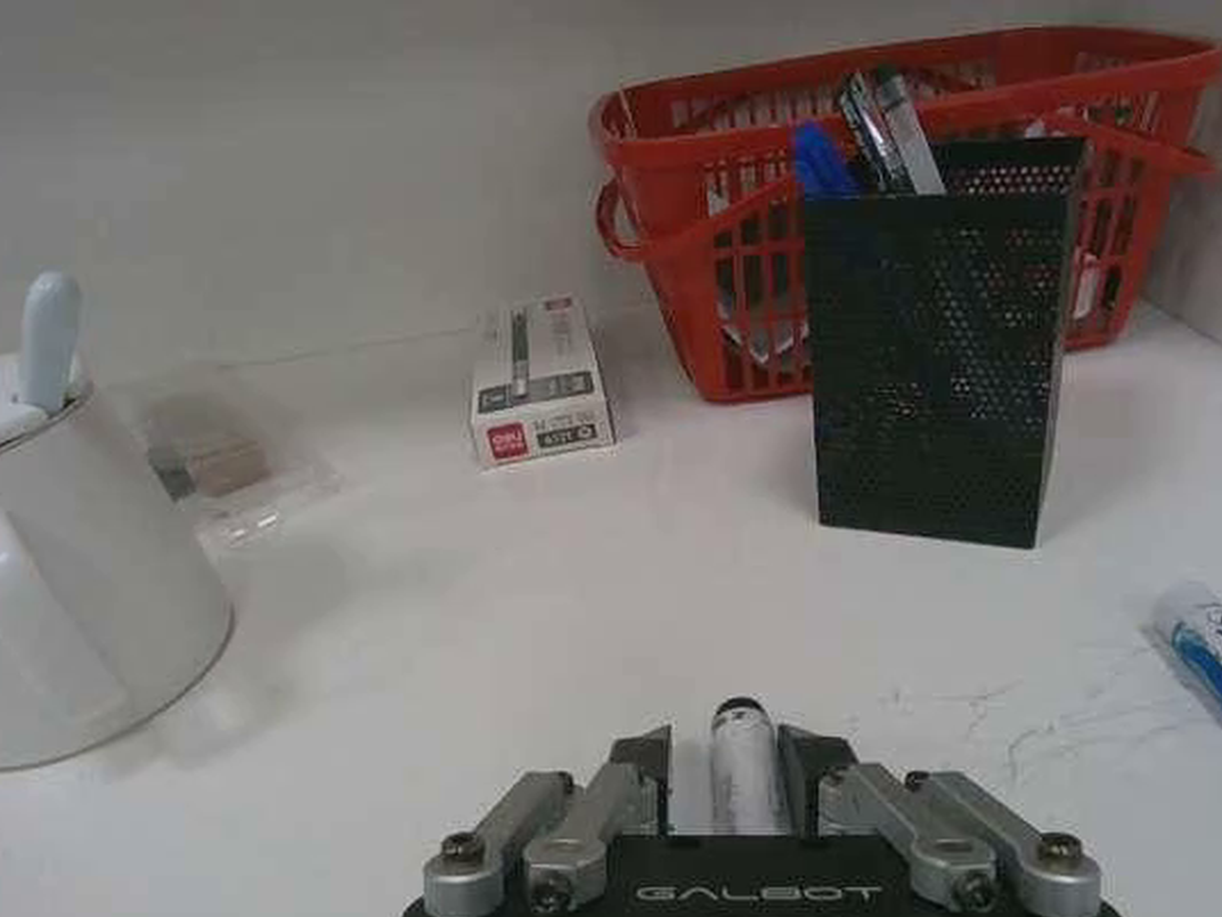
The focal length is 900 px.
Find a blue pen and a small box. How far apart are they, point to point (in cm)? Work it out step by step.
Blue pen: pixel (824, 160), depth ≈ 24.4 cm
Small box: pixel (539, 382), depth ≈ 38.9 cm
Gap across the image ≈ 10.7 cm
Depth gap = 38.9 − 24.4 = 14.5 cm
Distance = √(gap across the image² + depth gap²) = √(10.7² + 14.5²) = 18.0 cm
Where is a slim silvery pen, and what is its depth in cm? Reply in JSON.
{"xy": [739, 765], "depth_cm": 20.6}
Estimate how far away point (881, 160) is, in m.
0.279
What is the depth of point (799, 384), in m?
0.390
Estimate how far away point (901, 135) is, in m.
0.288
